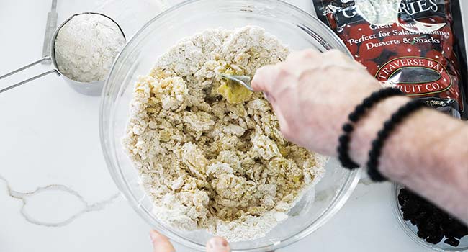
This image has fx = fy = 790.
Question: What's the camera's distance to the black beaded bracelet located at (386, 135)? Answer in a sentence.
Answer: The z-distance from the camera to the black beaded bracelet located at (386, 135) is 25.0 inches.

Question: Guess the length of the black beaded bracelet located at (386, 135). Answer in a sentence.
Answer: The real-world length of the black beaded bracelet located at (386, 135) comes to approximately 2.7 inches.

